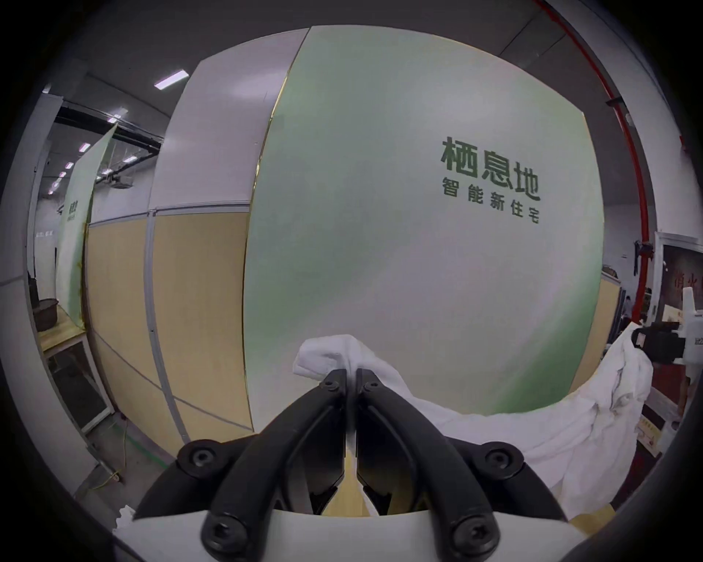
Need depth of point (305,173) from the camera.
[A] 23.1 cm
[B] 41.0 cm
[B] 41.0 cm
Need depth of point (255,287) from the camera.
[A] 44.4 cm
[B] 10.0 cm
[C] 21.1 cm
[A] 44.4 cm
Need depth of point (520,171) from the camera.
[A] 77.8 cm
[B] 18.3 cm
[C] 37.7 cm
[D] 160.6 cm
[C] 37.7 cm
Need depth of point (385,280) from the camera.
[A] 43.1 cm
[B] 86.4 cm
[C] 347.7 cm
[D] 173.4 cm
[A] 43.1 cm
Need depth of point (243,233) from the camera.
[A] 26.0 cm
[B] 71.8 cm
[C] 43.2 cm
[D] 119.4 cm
[C] 43.2 cm
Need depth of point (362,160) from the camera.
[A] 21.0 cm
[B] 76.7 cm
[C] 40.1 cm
[C] 40.1 cm
